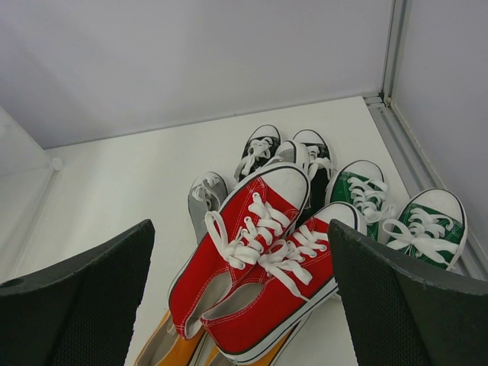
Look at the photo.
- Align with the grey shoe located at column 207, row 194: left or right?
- left
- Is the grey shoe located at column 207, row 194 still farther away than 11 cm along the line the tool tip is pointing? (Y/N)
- Y
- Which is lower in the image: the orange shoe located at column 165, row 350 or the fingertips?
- the orange shoe located at column 165, row 350
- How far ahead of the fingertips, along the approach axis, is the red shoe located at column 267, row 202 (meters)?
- 0.146 m
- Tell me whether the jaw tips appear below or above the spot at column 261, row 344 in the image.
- above
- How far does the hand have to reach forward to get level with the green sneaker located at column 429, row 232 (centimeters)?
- 12.8 cm
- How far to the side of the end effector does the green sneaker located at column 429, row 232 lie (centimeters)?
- 25.8 cm to the right
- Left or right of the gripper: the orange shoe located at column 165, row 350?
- left
